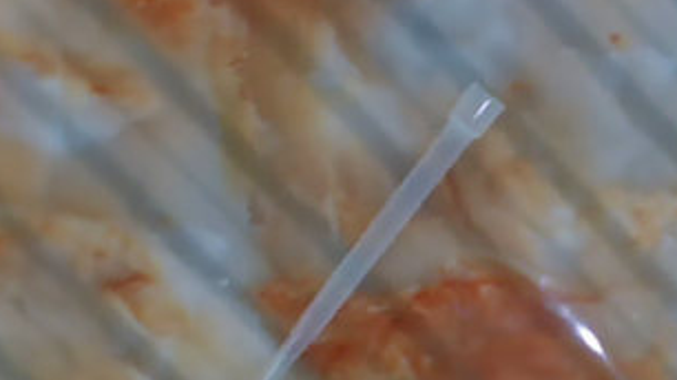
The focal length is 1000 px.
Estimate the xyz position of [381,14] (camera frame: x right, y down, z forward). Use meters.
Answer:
(0.016, -0.065, 0.371)

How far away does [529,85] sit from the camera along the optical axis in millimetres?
369

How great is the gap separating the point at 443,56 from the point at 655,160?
0.294 ft

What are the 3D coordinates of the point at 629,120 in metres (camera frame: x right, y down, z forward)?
(0.109, -0.026, 0.368)

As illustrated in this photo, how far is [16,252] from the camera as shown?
39.2 cm

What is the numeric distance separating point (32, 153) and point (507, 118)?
0.583 ft

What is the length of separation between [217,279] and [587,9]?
0.566 ft

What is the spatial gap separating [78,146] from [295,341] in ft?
0.357

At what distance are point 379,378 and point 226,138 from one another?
0.109 m

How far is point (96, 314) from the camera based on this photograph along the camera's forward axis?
1.286 feet

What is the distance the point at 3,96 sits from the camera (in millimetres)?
386

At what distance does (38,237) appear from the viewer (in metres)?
0.390

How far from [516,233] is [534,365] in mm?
53

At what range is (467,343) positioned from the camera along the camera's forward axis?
0.382 metres

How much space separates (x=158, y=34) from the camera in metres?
0.378

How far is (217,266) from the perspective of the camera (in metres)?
0.386

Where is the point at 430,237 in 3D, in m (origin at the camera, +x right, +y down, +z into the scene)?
(0.035, 0.018, 0.379)

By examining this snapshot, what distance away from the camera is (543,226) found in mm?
375
